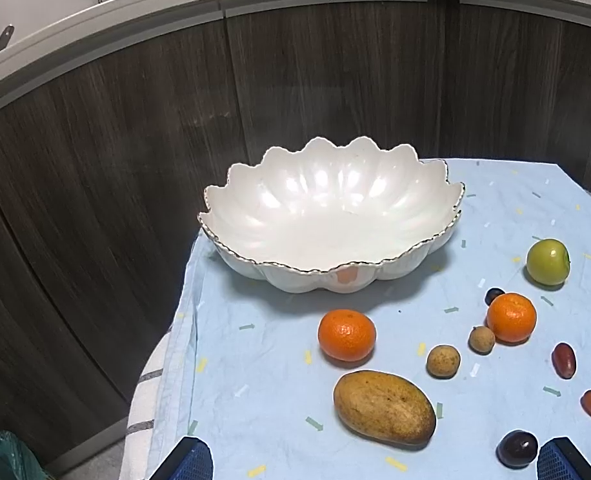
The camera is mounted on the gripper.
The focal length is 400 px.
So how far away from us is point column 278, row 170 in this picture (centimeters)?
52.5 centimeters
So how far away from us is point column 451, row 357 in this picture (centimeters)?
27.5 centimeters
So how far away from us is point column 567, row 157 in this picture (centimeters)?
56.1 centimeters
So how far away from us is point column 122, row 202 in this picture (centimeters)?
57.8 centimeters
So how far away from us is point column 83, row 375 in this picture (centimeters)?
65.0 centimeters
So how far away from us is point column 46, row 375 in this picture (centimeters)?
60.5 centimeters
